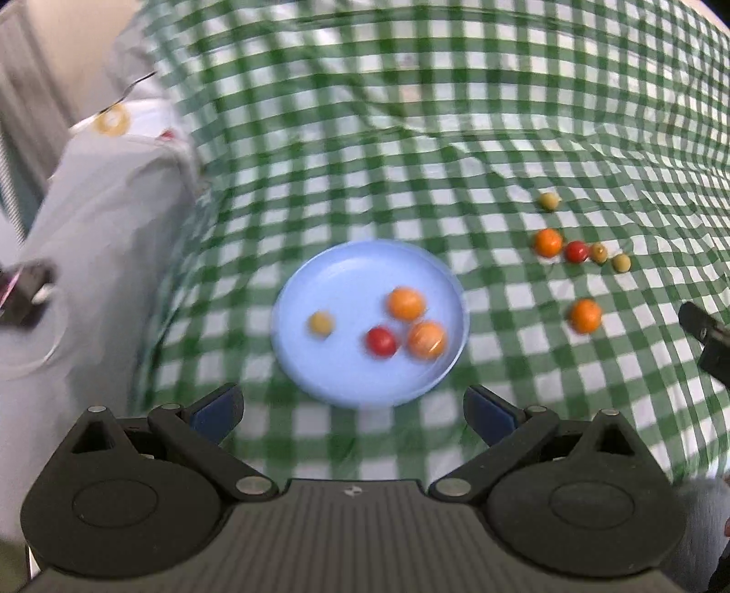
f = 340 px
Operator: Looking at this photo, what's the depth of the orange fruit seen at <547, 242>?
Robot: Around 14.7 inches.
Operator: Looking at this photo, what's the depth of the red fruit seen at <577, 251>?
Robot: Around 14.4 inches.
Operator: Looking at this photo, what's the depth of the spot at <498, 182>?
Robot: Around 18.1 inches.
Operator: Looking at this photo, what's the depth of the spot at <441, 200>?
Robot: Around 17.8 inches.
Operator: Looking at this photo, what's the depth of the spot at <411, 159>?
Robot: Around 19.5 inches.
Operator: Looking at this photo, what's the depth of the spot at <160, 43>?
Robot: Around 13.8 inches.
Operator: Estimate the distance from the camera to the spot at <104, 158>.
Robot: Around 13.2 inches.
